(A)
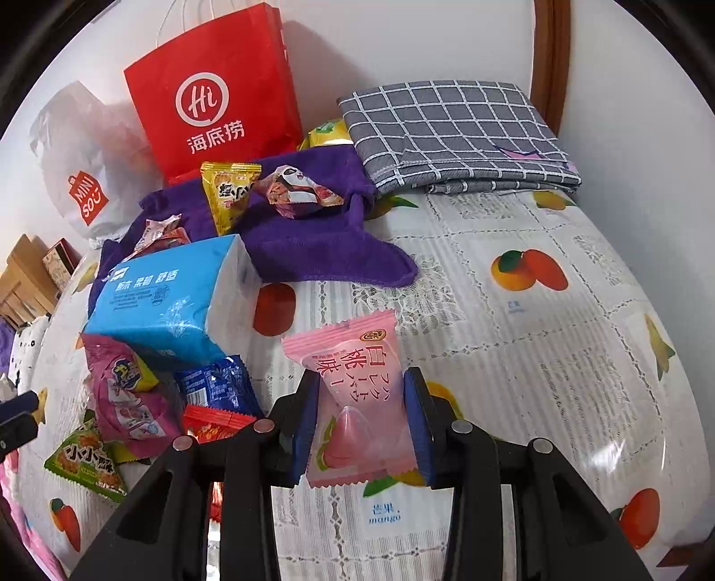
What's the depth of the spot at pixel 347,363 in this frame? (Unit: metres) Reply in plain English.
Somewhere near 0.111 m.
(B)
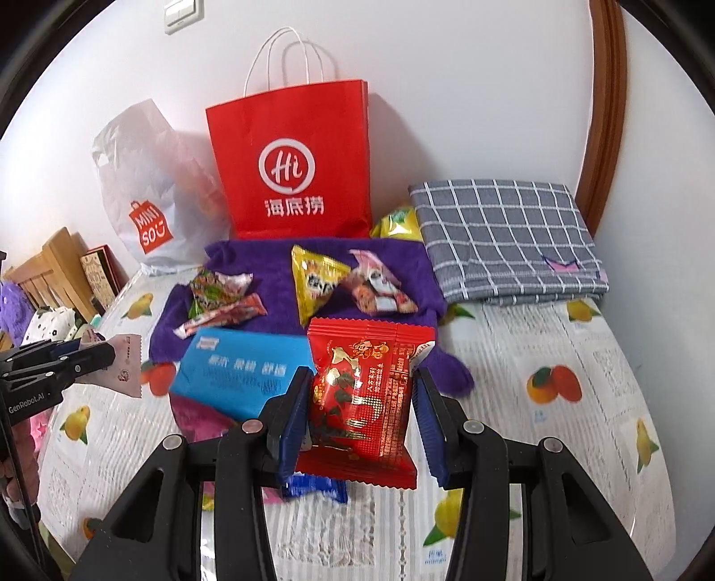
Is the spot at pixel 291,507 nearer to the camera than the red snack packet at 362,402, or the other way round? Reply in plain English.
the red snack packet at 362,402
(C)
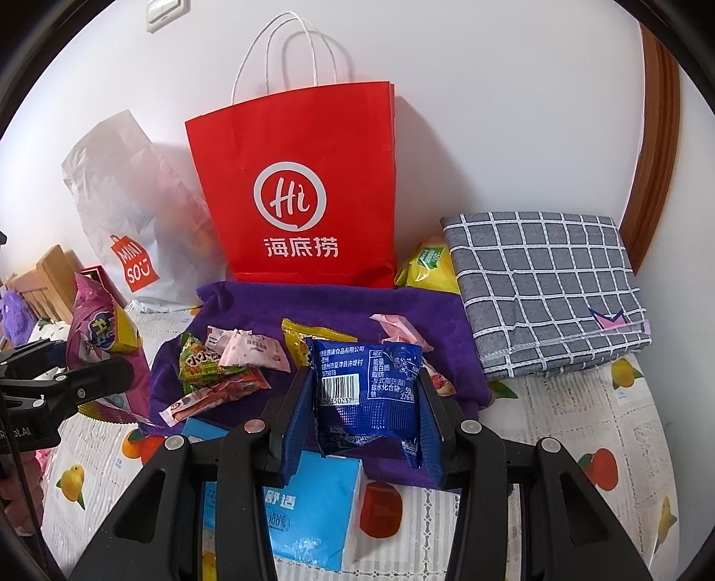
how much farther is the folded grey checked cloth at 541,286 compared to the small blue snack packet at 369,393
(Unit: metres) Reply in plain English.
0.212 m more distance.
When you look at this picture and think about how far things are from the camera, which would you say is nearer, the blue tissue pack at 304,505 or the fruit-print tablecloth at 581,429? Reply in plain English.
The blue tissue pack is nearer.
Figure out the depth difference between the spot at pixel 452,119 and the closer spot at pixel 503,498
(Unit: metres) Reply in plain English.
The spot at pixel 452,119 is farther by 0.249 m.
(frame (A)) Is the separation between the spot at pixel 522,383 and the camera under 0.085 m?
no
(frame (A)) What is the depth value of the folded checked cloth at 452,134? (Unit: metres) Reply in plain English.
Estimated at 0.318 m.
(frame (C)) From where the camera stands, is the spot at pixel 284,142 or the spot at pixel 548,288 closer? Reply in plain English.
The spot at pixel 284,142 is closer to the camera.
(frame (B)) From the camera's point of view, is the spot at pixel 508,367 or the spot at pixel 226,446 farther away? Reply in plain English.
The spot at pixel 508,367 is further.
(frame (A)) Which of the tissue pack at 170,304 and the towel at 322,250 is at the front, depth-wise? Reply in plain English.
I'd say the tissue pack.
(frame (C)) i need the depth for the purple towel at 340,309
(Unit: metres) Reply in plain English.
Somewhere near 0.349 m.
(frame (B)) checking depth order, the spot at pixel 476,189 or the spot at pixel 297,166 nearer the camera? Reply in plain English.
The spot at pixel 297,166 is nearer.
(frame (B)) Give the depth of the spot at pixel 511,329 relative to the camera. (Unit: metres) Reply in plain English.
Around 0.315 m.
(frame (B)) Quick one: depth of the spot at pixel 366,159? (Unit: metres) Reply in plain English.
Close to 0.341 m.
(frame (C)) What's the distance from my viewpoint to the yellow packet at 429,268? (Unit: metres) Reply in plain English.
Depth: 0.345 m.
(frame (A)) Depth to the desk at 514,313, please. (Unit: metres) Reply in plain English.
Close to 0.189 m.
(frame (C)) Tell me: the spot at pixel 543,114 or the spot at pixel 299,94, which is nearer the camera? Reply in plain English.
The spot at pixel 299,94, it seems.
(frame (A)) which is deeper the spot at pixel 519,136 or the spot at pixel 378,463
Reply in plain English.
The spot at pixel 519,136 sits farther back.
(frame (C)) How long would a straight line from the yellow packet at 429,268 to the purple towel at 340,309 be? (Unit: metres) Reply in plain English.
Around 0.125 m.
